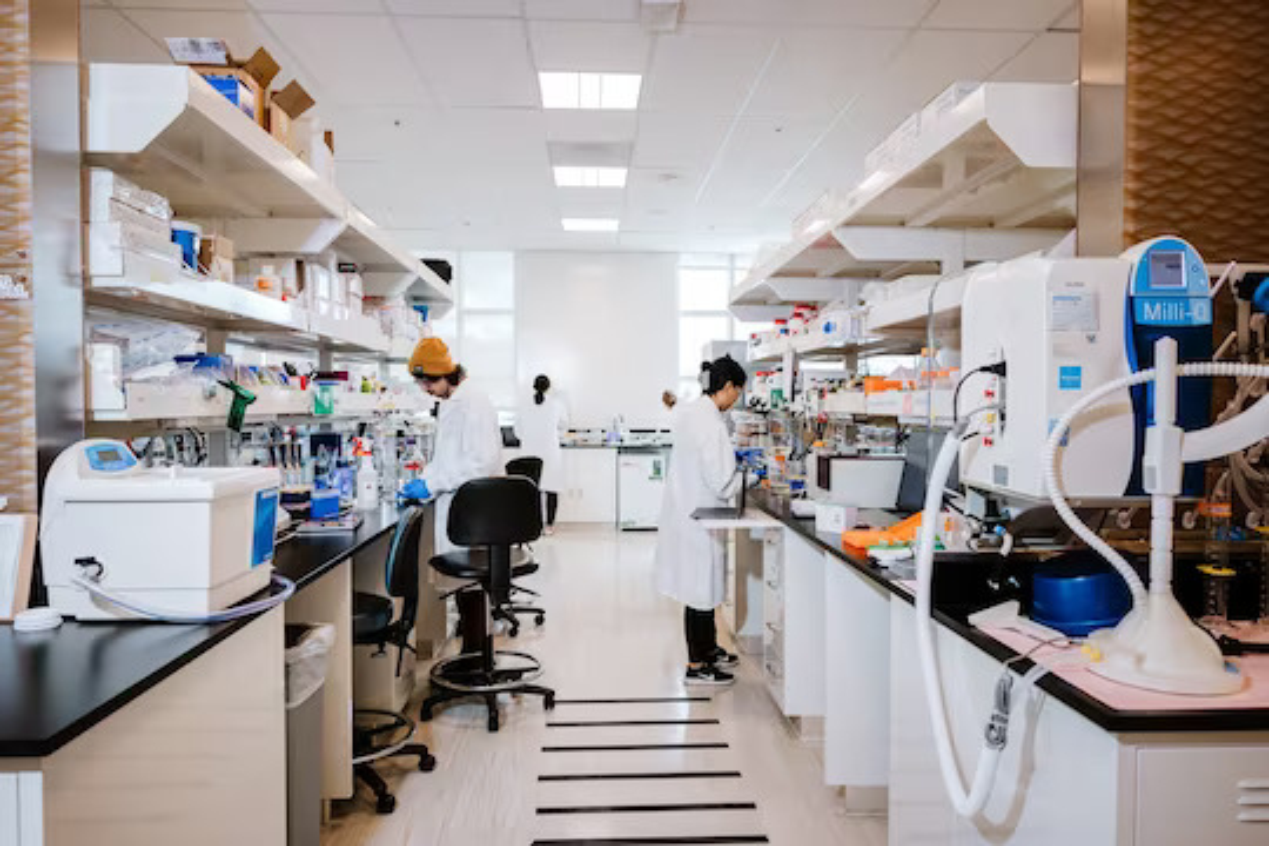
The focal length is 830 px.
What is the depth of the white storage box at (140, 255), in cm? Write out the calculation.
Endpoints: (87, 249), (178, 253)
True span ≈ 20.8 cm
Span in the image = √((178 − 87)² + (253 − 249)²) = 91 px
Depth = focal length × true span ÷ span in the image = 830 × 20.8 ÷ 91 = 189.7 cm
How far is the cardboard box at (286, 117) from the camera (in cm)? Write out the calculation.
Endpoints: (295, 79), (280, 143)
True span ≈ 21.3 cm
Span in the image = √((295 − 280)² + (143 − 79)²) = 66 px
Depth = focal length × true span ÷ span in the image = 830 × 21.3 ÷ 66 = 267.9 cm
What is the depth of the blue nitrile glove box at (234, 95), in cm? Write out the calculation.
Endpoints: (200, 72), (258, 118)
True span ≈ 20.7 cm
Span in the image = √((258 − 200)² + (118 − 72)²) = 74 px
Depth = focal length × true span ÷ span in the image = 830 × 20.7 ÷ 74 = 232.2 cm
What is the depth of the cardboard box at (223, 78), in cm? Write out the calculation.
Endpoints: (165, 40), (270, 118)
True span ≈ 37.4 cm
Span in the image = √((270 − 165)² + (118 − 40)²) = 131 px
Depth = focal length × true span ÷ span in the image = 830 × 37.4 ÷ 131 = 237.0 cm
